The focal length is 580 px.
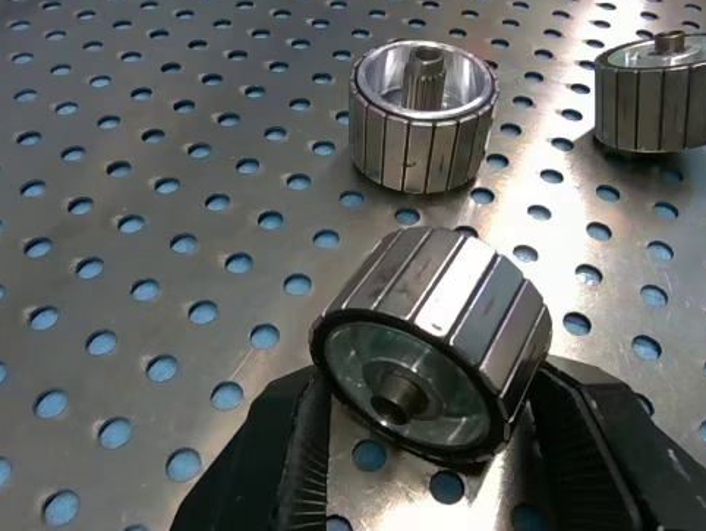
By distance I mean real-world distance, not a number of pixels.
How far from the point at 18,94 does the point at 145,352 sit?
12.0 centimetres

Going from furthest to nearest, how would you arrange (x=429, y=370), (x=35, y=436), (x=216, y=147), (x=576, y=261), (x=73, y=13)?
(x=73, y=13), (x=216, y=147), (x=576, y=261), (x=35, y=436), (x=429, y=370)

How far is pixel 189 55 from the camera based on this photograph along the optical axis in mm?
211

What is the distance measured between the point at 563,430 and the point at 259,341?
68mm

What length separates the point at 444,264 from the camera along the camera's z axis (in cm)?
9.7

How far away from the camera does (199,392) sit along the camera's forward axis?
122 millimetres

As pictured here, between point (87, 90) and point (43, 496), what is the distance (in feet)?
0.453

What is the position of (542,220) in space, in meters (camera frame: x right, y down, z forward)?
(0.051, -0.012, 0.155)

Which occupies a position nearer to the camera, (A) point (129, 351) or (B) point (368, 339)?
(B) point (368, 339)

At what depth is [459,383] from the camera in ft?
0.308

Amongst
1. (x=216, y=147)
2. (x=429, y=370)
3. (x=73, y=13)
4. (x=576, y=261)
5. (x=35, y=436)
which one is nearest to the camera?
(x=429, y=370)

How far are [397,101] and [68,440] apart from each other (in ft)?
0.374

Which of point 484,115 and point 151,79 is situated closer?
point 484,115

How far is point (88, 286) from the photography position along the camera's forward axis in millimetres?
141

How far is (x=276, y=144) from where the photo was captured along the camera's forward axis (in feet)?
0.582

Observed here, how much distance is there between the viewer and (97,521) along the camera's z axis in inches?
4.14

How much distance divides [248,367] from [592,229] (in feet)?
0.318

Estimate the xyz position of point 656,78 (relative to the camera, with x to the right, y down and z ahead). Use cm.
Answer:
(7.8, -4.8, 14.8)

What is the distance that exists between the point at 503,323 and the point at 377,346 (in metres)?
0.022

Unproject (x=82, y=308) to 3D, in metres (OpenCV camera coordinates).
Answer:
(-0.063, 0.010, 0.137)

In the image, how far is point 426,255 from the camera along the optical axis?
10.0 centimetres

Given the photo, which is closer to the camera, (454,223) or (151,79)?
(454,223)

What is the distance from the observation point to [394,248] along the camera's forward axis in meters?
0.105
